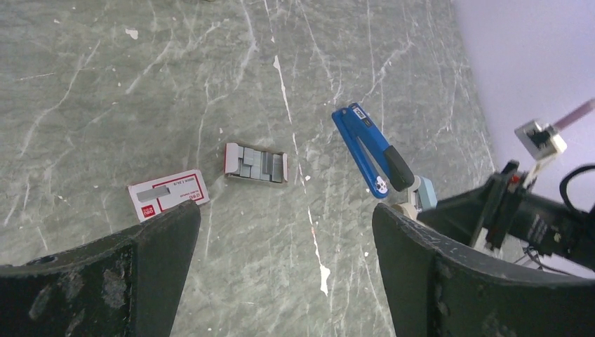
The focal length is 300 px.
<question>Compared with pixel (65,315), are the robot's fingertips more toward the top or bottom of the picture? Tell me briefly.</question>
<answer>The robot's fingertips are nearer the top of the picture than pixel (65,315).</answer>
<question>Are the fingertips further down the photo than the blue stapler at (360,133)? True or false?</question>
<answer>True.</answer>
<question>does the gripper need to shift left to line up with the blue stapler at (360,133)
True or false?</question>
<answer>false</answer>
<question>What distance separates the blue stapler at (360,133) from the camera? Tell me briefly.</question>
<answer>Roughly 17.3 inches from the viewpoint.</answer>
